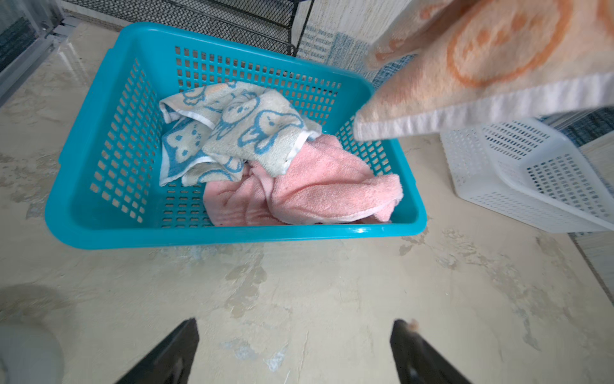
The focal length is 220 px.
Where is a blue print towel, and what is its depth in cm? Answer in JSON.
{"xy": [240, 123], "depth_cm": 21.7}
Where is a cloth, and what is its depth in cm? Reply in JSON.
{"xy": [329, 189], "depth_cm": 25.1}
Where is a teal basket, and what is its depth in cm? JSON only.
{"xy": [109, 208], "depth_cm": 19.3}
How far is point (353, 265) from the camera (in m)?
0.314
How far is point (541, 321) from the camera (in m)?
0.376
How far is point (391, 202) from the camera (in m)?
0.243
